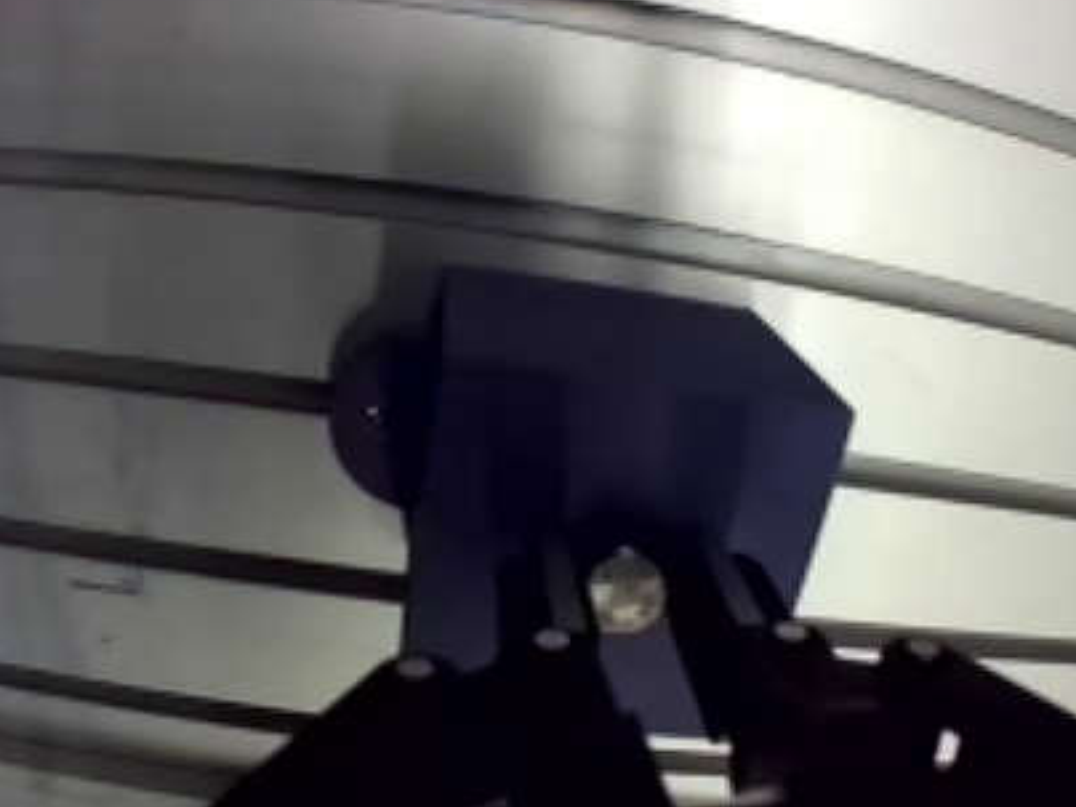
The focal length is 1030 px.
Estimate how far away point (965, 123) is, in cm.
21.7
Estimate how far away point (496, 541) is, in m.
0.183
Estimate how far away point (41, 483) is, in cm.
25.6
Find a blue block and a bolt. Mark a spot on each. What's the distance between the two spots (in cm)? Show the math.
Blue block: at (619, 451), depth ≈ 17.7 cm
Bolt: at (621, 584), depth ≈ 17.9 cm
Difference in the image plane ≈ 2.4 cm
Depth difference = 17.9 − 17.7 = 0.2 cm
Straight-line distance = √(difference in the image plane² + depth difference²) = √(2.4² + 0.2²) = 2.4 cm
